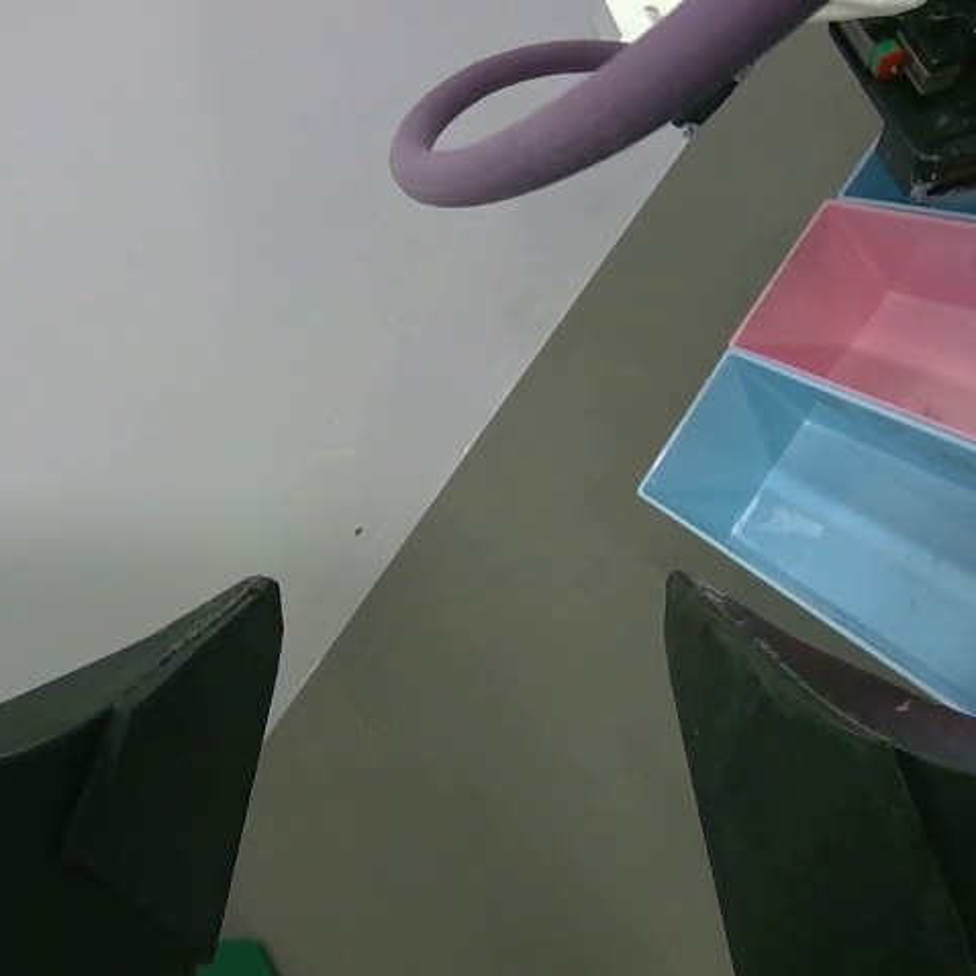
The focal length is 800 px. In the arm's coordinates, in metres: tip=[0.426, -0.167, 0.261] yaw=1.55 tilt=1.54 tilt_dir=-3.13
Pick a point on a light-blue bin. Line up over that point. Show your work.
Light-blue bin: pixel (862, 535)
Where the gripper would land: (949, 829)
Offset right in the image ≈ 0.007 m, after correcting for the viewing angle (in raw pixels, the point is left of the landing spot)
Offset up in the image ≈ 0.117 m
Image right, in the arm's axes = (cos(yaw), sin(yaw)) = (cos(1.55), sin(1.55)) = (0.021, 1.000)
Image up, in the arm's axes = (-sin(yaw), cos(yaw)) = (-1.000, 0.021)
Move = offset right × image right + offset up × image up = 0.007 × (0.021, 1.000) + 0.117 × (-1.000, 0.021) = (-0.117, 0.009) m
Target = tip + move = (0.426, -0.167) + (-0.117, 0.009) = (0.309, -0.158) m
Distance to move = √((-0.117)² + 0.009²) = 0.117 m
Lined up before moving (within 0.02 m)? 0.117 ≥ 0.02, so no
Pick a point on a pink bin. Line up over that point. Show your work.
Pink bin: pixel (974, 327)
Where the gripper would land: (949, 829)
Offset right in the image ≈ 0.079 m
Offset up in the image ≈ 0.188 m
Image right, in the arm's axes = (cos(yaw), sin(yaw)) = (cos(1.55), sin(1.55)) = (0.021, 1.000)
Image up, in the arm's axes = (-sin(yaw), cos(yaw)) = (-1.000, 0.021)
Move = offset right × image right + offset up × image up = 0.079 × (0.021, 1.000) + 0.188 × (-1.000, 0.021) = (-0.186, 0.083) m
Target = tip + move = (0.426, -0.167) + (-0.186, 0.083) = (0.240, -0.084) m
Distance to move = √((-0.186)² + 0.083²) = 0.204 m
Lined up before moving (within 0.02 m)? 0.204 ≥ 0.02, so no
